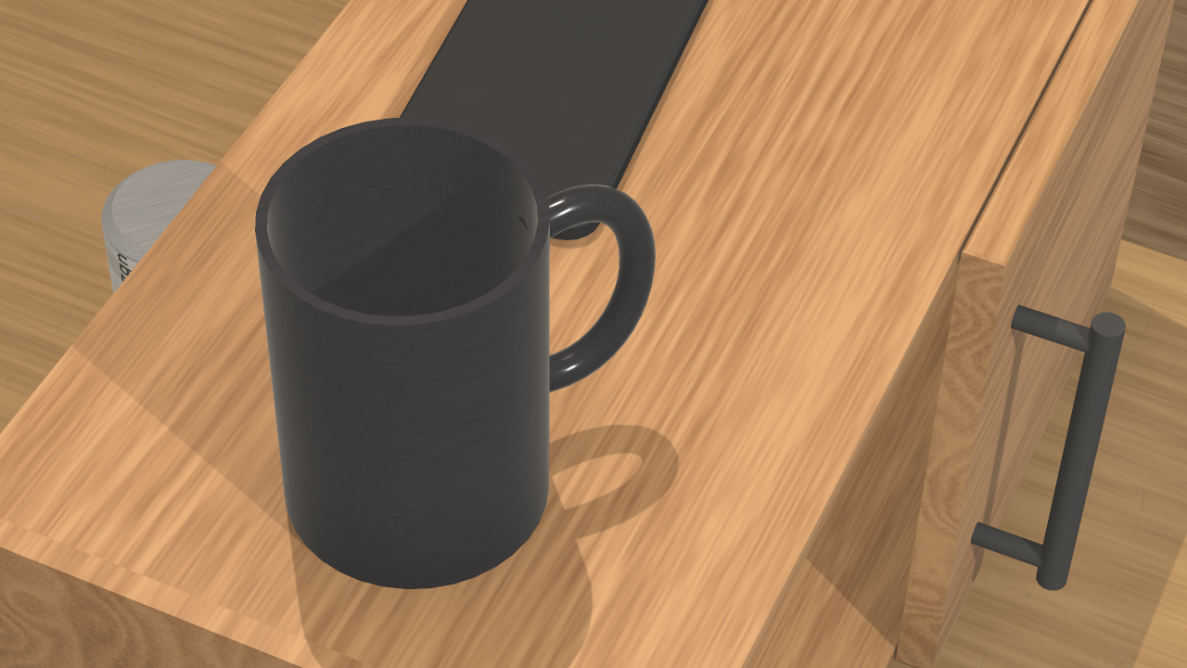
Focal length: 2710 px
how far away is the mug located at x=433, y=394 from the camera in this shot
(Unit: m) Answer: Roughly 0.677 m.
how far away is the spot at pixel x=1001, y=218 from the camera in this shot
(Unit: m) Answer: Roughly 0.834 m.
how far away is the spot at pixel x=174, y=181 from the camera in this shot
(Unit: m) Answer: Roughly 0.955 m.
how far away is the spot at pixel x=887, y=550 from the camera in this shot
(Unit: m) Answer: Roughly 1.007 m.
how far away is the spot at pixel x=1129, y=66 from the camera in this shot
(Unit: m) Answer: Roughly 0.941 m.
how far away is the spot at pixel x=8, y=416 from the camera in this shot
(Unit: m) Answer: Roughly 1.057 m.
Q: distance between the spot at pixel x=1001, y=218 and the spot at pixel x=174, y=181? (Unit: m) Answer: Approximately 0.300 m.
